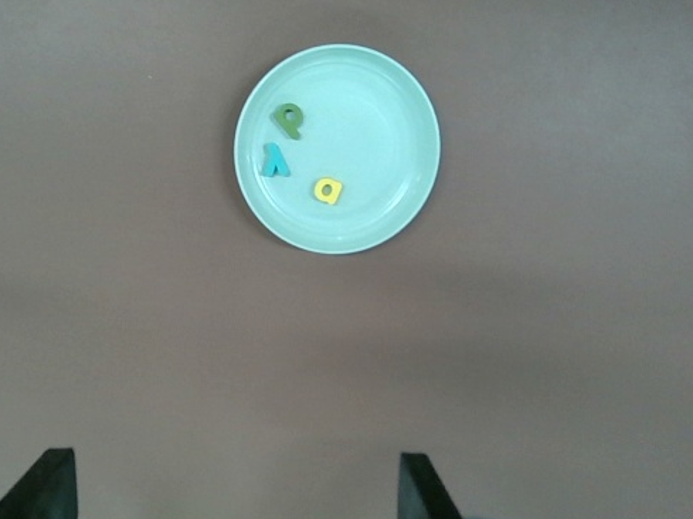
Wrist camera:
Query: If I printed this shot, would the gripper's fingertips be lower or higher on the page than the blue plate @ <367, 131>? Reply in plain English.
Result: In the shot, the gripper's fingertips appear lower than the blue plate @ <367, 131>.
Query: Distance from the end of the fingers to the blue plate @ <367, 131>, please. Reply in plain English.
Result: The distance separating the blue plate @ <367, 131> from the fingertips is 436 millimetres.
